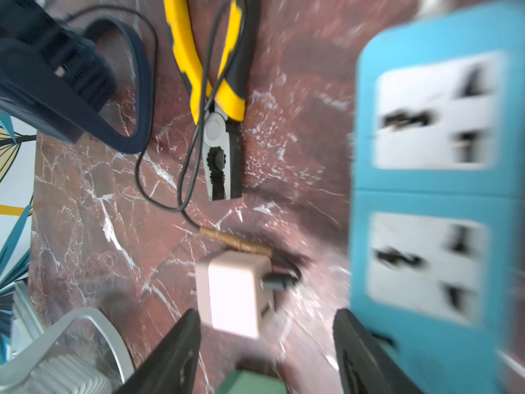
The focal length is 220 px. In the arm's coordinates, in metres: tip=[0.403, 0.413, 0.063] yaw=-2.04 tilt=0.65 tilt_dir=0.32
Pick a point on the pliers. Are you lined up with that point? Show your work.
Pliers: pixel (222, 136)
Where the gripper would land, going straight down: (303, 282)
Error right in the picture ≈ -0.048 m
Error up in the picture ≈ 0.084 m
Picture right, in the arm's axes = (cos(yaw), sin(yaw)) = (cos(-2.04), sin(-2.04)) = (-0.452, -0.892)
Picture up, in the arm's axes = (-sin(yaw), cos(yaw)) = (0.892, -0.452)
Move = error right × picture right + error up × picture up = -0.048 × (-0.452, -0.892) + 0.084 × (0.892, -0.452) = (0.097, 0.005) m
Target = tip + move = (0.403, 0.413) + (0.097, 0.005) = (0.500, 0.418) m
Length of the move = √(0.097² + 0.005²) = 0.097 m
Lined up (within 0.02 m)? 0.097 ≥ 0.02, so no
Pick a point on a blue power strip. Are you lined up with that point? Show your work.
Blue power strip: pixel (449, 76)
Where the gripper would land, going straight down: (303, 282)
Error right in the picture ≈ 0.063 m
Error up in the picture ≈ 0.089 m
Picture right, in the arm's axes = (cos(yaw), sin(yaw)) = (cos(-2.04), sin(-2.04)) = (-0.452, -0.892)
Picture up, in the arm's axes = (-sin(yaw), cos(yaw)) = (0.892, -0.452)
Move = error right × picture right + error up × picture up = 0.063 × (-0.452, -0.892) + 0.089 × (0.892, -0.452) = (0.051, -0.096) m
Target = tip + move = (0.403, 0.413) + (0.051, -0.096) = (0.454, 0.317) m
Length of the move = √(0.051² + (-0.096)²) = 0.109 m
Lined up (within 0.02 m)? 0.109 ≥ 0.02, so no
